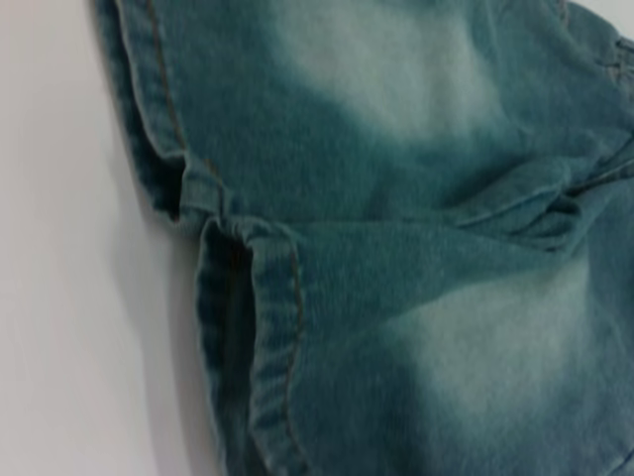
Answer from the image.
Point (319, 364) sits 9 inches from the camera.
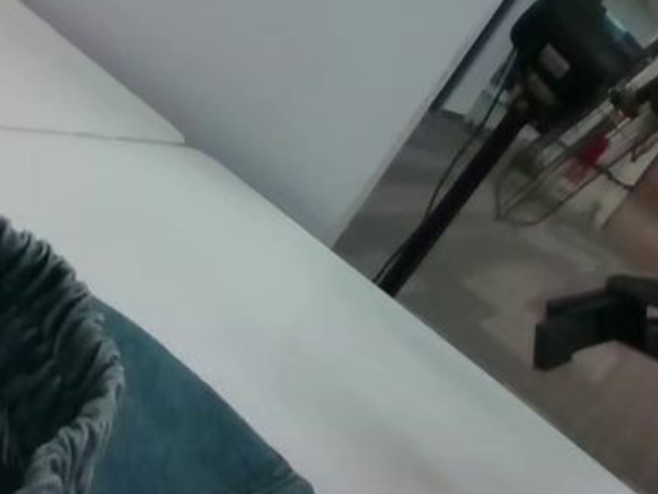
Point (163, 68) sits 40 inches from the camera.
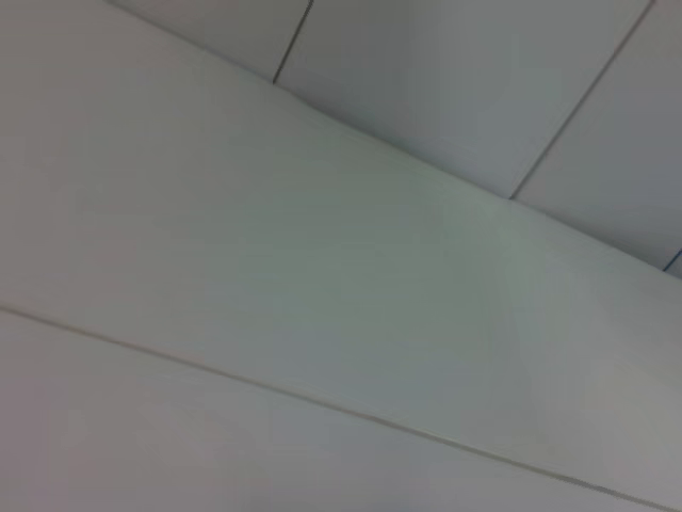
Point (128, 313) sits 14 inches from the camera.
